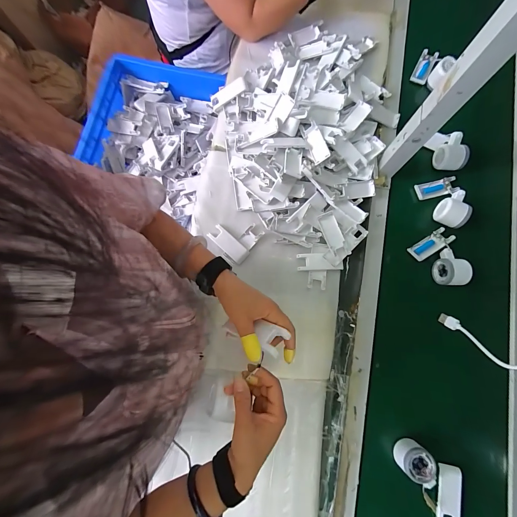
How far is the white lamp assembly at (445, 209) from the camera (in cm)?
63.2
